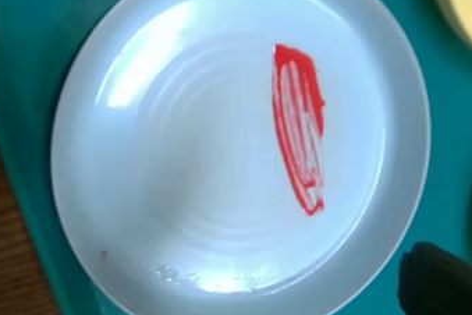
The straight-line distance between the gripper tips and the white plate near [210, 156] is 12.9 cm.
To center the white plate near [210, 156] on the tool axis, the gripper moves 1.4 cm right and 5.1 cm down.
